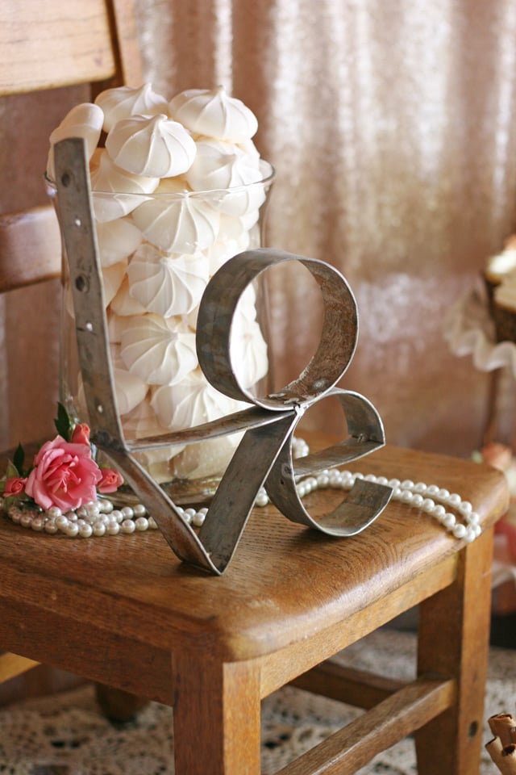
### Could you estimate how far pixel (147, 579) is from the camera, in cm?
roughly 103.1 centimeters

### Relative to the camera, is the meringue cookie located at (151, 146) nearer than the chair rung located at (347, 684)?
yep

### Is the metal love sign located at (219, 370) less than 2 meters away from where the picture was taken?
yep

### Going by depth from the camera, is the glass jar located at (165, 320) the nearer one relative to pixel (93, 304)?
nope

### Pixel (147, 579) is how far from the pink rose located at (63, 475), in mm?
roughly 116 millimeters

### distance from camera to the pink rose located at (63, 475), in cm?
roughly 109.9 centimeters

